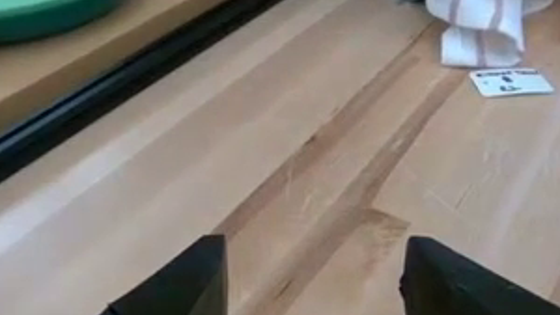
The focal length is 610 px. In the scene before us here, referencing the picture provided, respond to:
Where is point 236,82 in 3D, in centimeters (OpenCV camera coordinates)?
(-3.3, -5.6, 45.1)

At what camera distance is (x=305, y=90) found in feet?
1.434

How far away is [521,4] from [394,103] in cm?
14.2

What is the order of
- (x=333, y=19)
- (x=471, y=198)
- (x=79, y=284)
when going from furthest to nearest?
(x=333, y=19) → (x=471, y=198) → (x=79, y=284)

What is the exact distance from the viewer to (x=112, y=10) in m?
0.578

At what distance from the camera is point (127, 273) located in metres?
0.302

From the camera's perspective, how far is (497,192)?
0.341m

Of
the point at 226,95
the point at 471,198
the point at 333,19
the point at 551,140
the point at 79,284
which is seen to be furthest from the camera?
the point at 333,19

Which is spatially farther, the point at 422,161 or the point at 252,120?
the point at 252,120

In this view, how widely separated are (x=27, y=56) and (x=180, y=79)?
152 millimetres

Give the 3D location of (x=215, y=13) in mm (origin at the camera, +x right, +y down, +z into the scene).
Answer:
(-57, -126, 528)

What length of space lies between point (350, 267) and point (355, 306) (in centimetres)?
2.5

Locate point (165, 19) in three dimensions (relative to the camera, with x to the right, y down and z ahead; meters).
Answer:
(-0.111, -0.132, 0.575)

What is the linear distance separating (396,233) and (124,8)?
384 mm

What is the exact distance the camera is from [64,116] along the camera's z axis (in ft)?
1.315

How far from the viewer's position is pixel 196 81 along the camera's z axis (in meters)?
0.455

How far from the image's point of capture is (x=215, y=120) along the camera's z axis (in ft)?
1.353

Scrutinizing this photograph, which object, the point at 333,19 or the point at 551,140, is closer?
the point at 551,140

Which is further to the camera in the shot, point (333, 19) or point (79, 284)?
point (333, 19)

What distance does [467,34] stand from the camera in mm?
458

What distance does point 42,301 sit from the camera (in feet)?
0.947

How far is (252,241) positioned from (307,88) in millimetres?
157

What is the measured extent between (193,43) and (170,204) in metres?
0.188
